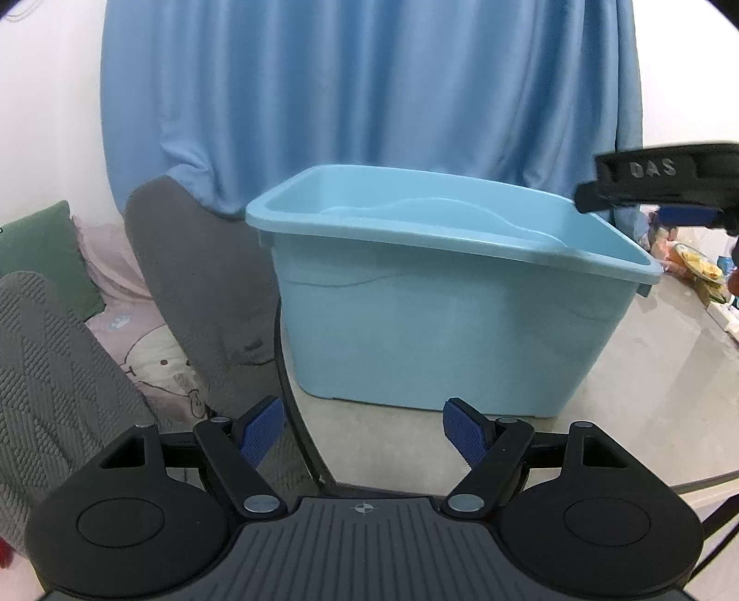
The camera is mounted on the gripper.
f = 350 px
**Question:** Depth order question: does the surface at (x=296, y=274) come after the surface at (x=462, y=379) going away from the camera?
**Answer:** no

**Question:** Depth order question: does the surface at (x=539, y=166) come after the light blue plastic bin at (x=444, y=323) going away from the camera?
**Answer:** yes

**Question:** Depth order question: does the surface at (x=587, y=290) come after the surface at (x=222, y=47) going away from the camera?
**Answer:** no

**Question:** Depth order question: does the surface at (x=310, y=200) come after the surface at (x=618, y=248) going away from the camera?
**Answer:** yes

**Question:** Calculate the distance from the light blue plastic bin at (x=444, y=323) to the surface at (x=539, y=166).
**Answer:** It comes to 68.6 cm.

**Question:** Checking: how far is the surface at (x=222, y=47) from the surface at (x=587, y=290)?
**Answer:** roughly 90.6 cm

